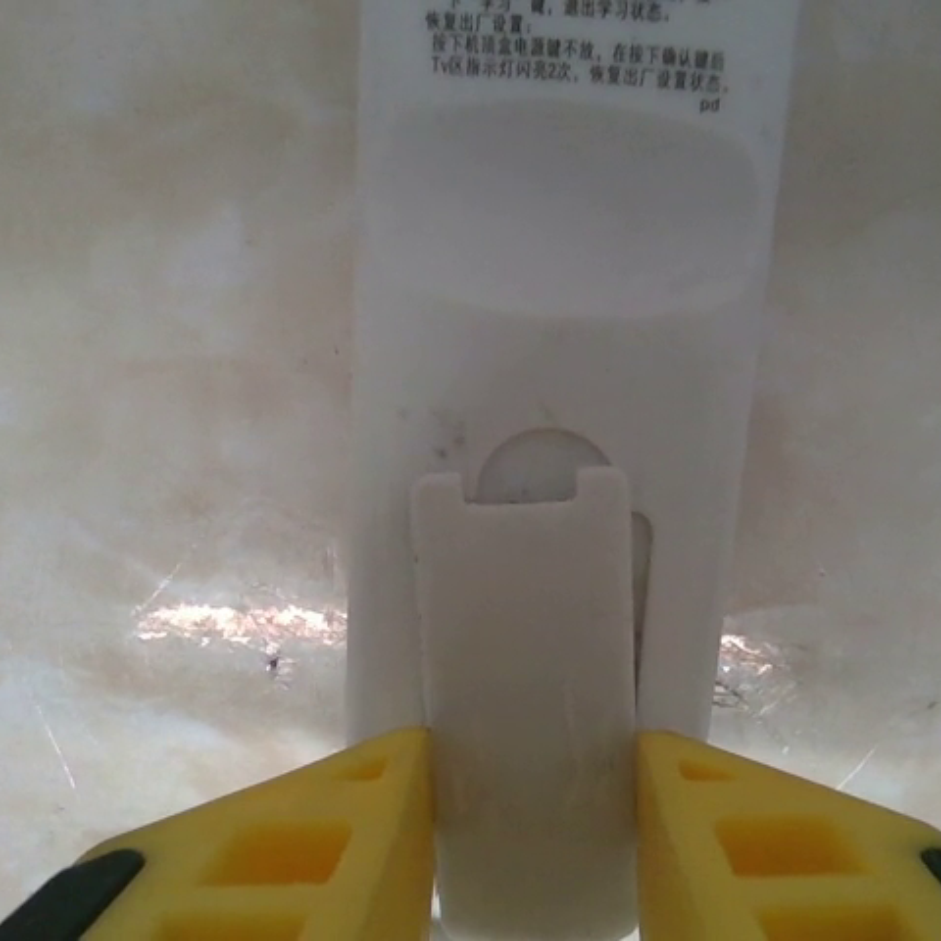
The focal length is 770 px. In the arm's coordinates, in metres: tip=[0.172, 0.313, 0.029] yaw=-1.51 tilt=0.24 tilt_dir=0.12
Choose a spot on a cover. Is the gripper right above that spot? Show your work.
Cover: pixel (528, 649)
Where the gripper would land: (533, 770)
Error right in the image ≈ 0.000 m
Error up in the image ≈ 0.016 m
Image right, in the arm's axes = (cos(yaw), sin(yaw)) = (cos(-1.51), sin(-1.51)) = (0.061, -0.998)
Image up, in the arm's axes = (-sin(yaw), cos(yaw)) = (0.998, 0.061)
Move = error right × image right + error up × image up = 0.000 × (0.061, -0.998) + 0.016 × (0.998, 0.061) = (0.016, 0.001) m
Target = tip + move = (0.172, 0.313) + (0.016, 0.001) = (0.188, 0.314) m
Distance to move = √(0.016² + 0.001²) = 0.016 m
Lined up (within 0.02 m)? 0.016 < 0.02, so yes
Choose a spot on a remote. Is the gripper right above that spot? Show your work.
Remote: pixel (557, 236)
Where the gripper would land: (533, 770)
Error right in the image ≈ 0.004 m
Error up in the image ≈ 0.063 m
Image right, in the arm's axes = (cos(yaw), sin(yaw)) = (cos(-1.51), sin(-1.51)) = (0.061, -0.998)
Image up, in the arm's axes = (-sin(yaw), cos(yaw)) = (0.998, 0.061)
Move = error right × image right + error up × image up = 0.004 × (0.061, -0.998) + 0.063 × (0.998, 0.061) = (0.063, 0.000) m
Target = tip + move = (0.172, 0.313) + (0.063, 0.000) = (0.235, 0.313) m
Distance to move = √(0.063² + 0.000²) = 0.063 m
Lined up (within 0.02 m)? 0.063 ≥ 0.02, so no
